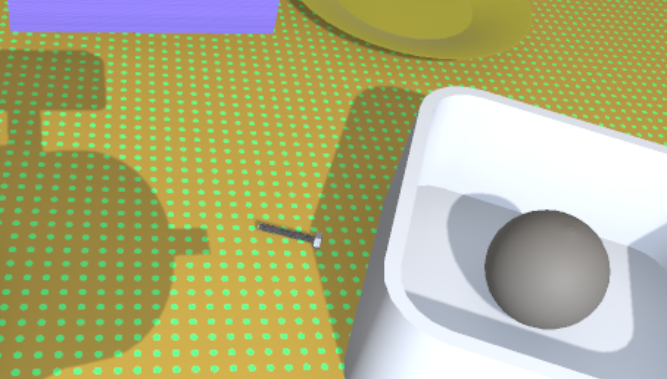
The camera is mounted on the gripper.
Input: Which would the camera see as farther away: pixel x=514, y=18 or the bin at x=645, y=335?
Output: pixel x=514, y=18
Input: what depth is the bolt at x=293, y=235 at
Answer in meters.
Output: 0.395 m
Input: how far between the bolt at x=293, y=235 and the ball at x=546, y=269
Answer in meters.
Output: 0.123 m
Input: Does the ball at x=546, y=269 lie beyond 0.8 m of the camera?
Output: no
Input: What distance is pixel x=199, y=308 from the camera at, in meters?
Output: 0.356 m
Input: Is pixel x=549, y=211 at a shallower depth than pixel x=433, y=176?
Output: yes
